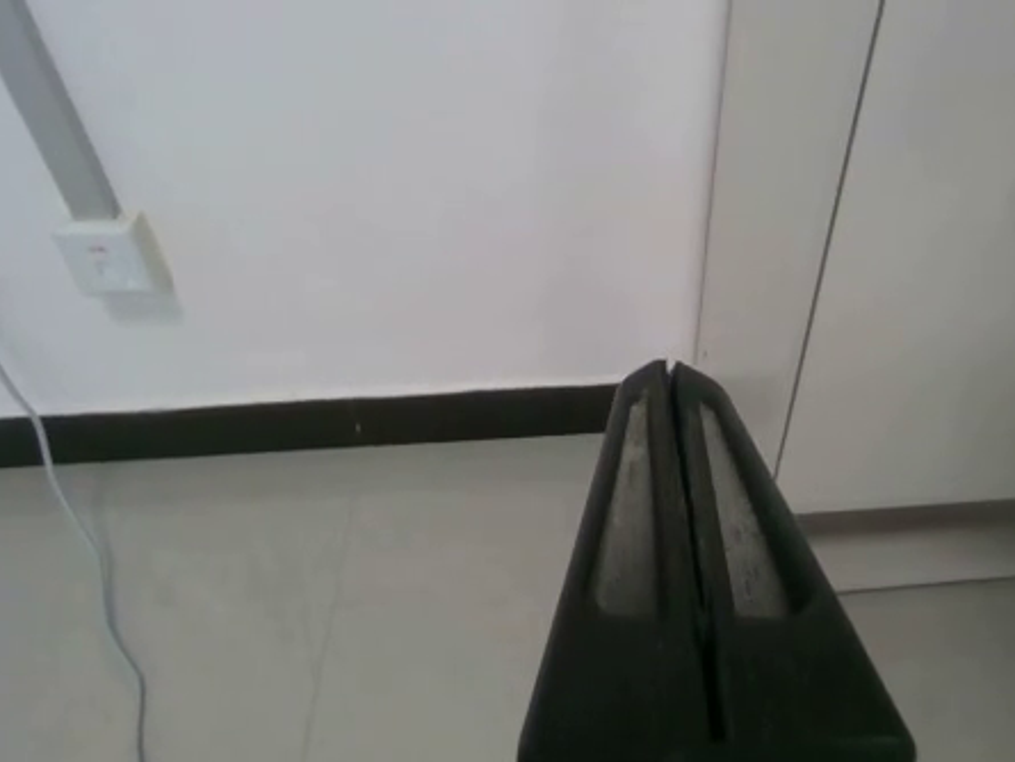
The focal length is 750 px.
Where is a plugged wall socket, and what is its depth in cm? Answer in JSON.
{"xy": [112, 252], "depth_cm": 69.5}
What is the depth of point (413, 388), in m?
0.861
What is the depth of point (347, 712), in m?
0.684
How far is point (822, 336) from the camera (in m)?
0.540
